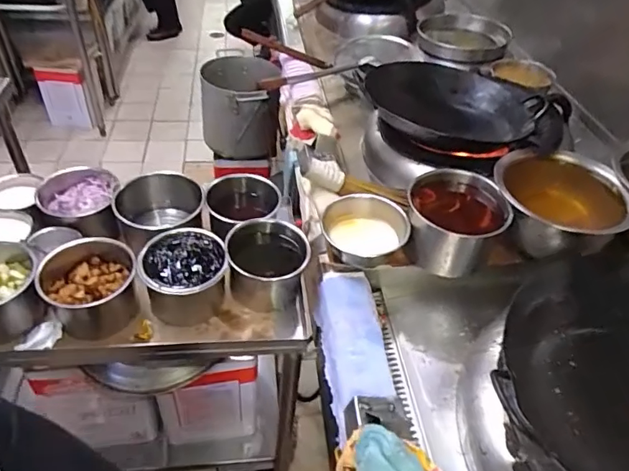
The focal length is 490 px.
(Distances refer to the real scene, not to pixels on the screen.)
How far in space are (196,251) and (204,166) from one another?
191.8cm

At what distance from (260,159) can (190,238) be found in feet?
3.728

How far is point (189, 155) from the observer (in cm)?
277.2

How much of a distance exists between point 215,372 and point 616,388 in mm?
753

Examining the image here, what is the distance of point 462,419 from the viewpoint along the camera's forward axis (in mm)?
793

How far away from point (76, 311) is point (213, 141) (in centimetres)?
127.1

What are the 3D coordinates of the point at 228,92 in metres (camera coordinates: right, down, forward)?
(-0.328, -0.542, 1.858)

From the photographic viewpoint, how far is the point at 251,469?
4.683 feet

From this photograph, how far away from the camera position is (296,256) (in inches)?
38.62

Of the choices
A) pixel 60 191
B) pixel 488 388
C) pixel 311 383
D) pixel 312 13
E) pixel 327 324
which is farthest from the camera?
pixel 312 13

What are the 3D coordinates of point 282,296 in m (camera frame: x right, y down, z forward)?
(-0.065, 0.122, 0.983)

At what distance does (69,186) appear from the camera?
1.017 metres

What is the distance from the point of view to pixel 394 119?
1.210m

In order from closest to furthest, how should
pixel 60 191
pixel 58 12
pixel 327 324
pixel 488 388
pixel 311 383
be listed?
pixel 488 388, pixel 327 324, pixel 60 191, pixel 311 383, pixel 58 12

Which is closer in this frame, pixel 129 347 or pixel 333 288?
pixel 129 347

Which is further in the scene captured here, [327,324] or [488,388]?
[327,324]

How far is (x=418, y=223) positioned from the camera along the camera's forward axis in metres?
0.955

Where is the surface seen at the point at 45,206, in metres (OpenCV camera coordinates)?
(-0.550, -0.059, 0.998)

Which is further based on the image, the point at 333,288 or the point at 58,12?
the point at 58,12

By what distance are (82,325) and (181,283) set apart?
20.3 cm

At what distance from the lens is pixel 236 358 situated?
42.41 inches

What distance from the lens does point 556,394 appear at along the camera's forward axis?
0.711m

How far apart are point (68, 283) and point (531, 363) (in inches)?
30.50
